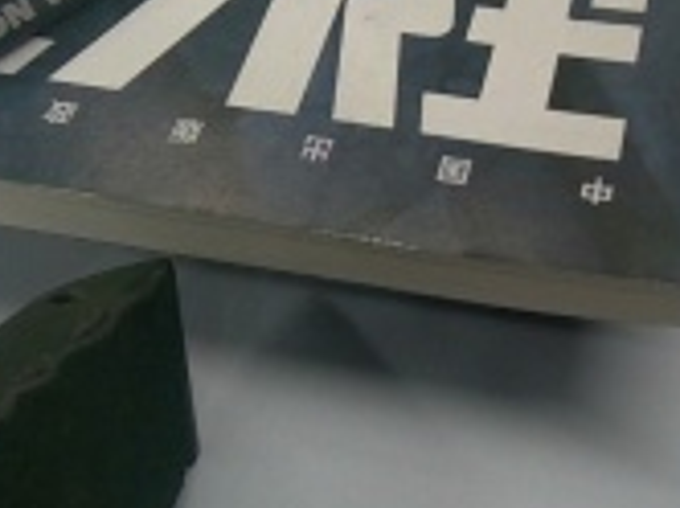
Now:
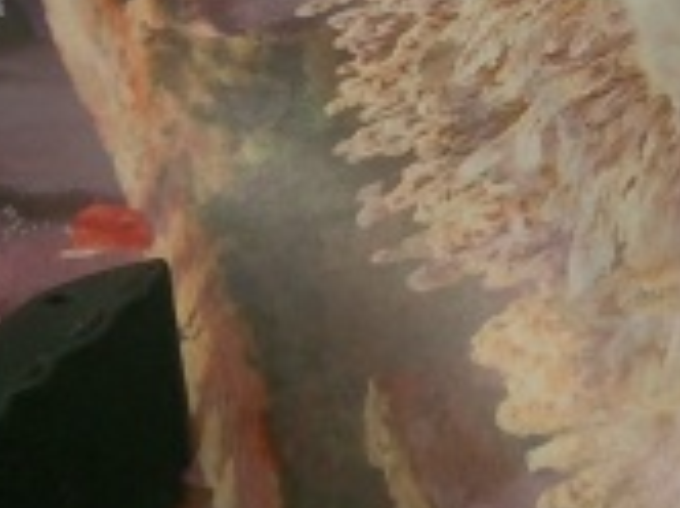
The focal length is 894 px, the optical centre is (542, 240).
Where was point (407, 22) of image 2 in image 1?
out of view
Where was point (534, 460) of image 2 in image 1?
out of view
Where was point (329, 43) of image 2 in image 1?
out of view
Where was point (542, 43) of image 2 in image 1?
out of view
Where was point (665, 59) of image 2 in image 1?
out of view
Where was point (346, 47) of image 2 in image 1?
out of view
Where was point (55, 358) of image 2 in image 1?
on the gripper
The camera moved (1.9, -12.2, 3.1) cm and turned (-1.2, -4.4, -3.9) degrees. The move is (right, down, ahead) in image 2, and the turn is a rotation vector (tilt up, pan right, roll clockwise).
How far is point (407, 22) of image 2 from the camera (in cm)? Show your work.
Match in image 1: out of view, so can't triangulate
Depth: about 11.1 cm
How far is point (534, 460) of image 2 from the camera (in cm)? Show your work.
Match in image 1: out of view, so can't triangulate
Depth: about 8.4 cm
